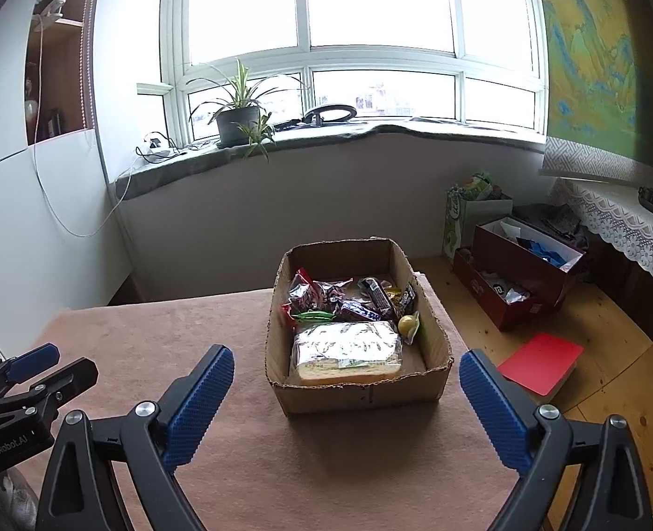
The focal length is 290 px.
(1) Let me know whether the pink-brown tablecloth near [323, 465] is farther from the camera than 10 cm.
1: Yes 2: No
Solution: 1: Yes
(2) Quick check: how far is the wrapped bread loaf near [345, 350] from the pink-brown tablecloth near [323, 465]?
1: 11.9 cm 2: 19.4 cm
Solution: 1: 11.9 cm
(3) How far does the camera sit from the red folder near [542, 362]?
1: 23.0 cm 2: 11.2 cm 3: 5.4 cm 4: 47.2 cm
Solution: 4: 47.2 cm
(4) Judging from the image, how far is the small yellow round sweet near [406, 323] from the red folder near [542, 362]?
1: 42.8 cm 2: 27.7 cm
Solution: 1: 42.8 cm
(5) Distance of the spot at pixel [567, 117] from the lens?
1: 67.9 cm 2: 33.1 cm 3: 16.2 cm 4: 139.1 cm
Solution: 1: 67.9 cm
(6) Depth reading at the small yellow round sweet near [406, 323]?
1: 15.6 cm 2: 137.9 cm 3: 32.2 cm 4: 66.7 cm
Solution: 3: 32.2 cm
